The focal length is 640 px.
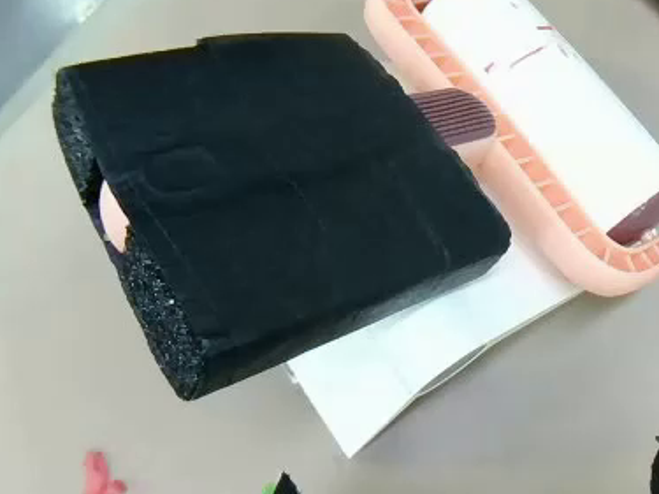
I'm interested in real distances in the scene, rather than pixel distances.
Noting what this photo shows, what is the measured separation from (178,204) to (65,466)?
22.4cm

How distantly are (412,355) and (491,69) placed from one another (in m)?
0.094

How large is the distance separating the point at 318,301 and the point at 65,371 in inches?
8.70

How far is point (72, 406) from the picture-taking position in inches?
11.27

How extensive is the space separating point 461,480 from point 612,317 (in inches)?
3.31

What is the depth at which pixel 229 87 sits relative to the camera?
0.138m

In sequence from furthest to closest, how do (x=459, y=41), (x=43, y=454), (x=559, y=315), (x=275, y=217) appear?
(x=43, y=454) > (x=559, y=315) > (x=459, y=41) > (x=275, y=217)

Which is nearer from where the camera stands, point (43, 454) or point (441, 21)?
point (441, 21)

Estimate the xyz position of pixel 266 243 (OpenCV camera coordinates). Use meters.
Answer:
(-0.012, -0.001, 0.120)

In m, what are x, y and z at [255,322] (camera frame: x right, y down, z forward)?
(-0.013, 0.013, 0.111)

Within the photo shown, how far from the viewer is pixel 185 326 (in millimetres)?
106

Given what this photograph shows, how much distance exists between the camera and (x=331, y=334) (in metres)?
0.126

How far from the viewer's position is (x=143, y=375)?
0.277 m

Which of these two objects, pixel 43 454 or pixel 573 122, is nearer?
pixel 573 122

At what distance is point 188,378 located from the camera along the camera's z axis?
0.355 feet

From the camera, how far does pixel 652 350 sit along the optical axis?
212mm

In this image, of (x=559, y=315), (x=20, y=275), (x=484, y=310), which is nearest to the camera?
(x=484, y=310)

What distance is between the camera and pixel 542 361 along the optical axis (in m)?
0.225

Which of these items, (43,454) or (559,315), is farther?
(43,454)

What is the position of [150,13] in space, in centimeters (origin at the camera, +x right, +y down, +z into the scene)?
(-9.9, -12.5, 32.1)

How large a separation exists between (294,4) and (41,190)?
163 millimetres

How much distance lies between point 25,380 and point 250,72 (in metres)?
0.235

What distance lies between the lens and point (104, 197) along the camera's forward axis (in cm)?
11.8
